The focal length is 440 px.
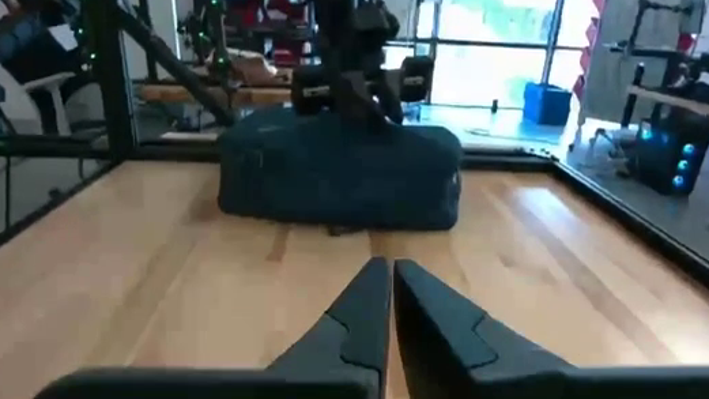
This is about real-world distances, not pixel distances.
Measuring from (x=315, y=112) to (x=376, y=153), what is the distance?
99mm

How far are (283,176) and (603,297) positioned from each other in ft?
1.181

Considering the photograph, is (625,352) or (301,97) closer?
(625,352)

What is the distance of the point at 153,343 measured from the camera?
324mm

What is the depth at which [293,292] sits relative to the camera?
0.396 m

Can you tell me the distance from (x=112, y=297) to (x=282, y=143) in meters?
0.244

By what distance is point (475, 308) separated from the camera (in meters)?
0.077

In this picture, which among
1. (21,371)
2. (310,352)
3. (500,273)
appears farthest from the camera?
(500,273)

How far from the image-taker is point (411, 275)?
0.307 feet

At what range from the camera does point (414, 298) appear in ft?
0.273

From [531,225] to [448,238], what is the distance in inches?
4.75

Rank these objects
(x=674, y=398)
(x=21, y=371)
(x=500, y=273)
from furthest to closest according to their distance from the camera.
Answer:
(x=500, y=273)
(x=21, y=371)
(x=674, y=398)

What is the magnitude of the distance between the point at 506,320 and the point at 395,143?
0.237m

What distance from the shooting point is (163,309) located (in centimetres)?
36.1

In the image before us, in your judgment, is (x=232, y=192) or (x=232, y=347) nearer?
(x=232, y=347)

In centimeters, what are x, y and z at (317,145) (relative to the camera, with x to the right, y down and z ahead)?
(-4.3, -6.4, 52.2)

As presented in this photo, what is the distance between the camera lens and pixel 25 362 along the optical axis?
30.1cm

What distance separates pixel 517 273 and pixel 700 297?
16.9cm

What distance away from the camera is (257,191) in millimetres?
535

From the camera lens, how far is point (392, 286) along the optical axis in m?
0.095

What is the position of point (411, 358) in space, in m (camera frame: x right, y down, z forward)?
(0.011, 0.031, 0.086)

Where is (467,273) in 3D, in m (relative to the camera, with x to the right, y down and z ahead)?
(0.112, 0.073, 0.435)

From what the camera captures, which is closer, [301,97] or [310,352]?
[310,352]
